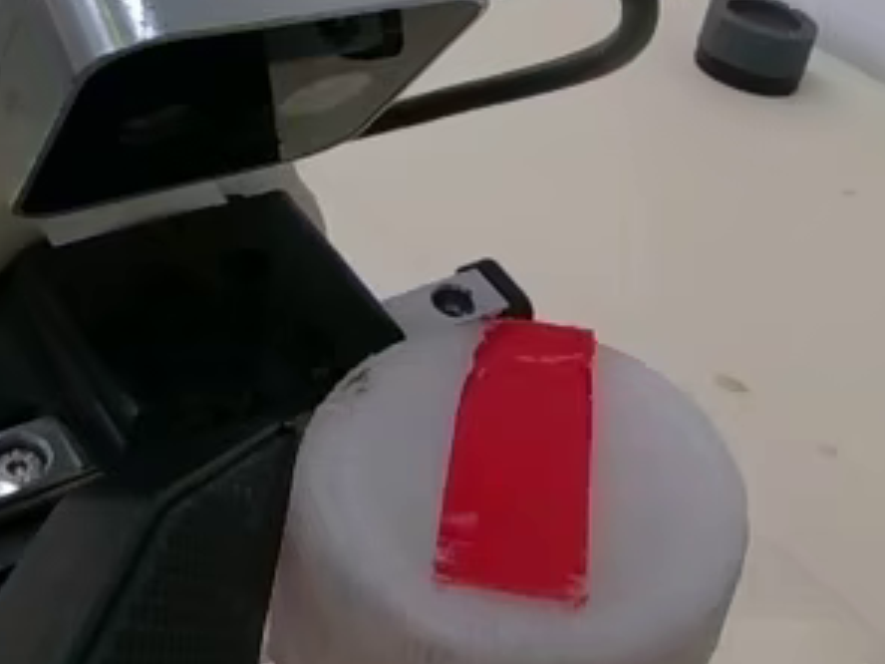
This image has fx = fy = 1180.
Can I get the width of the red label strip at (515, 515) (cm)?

1.2 cm

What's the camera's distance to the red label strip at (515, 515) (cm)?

9.7 cm

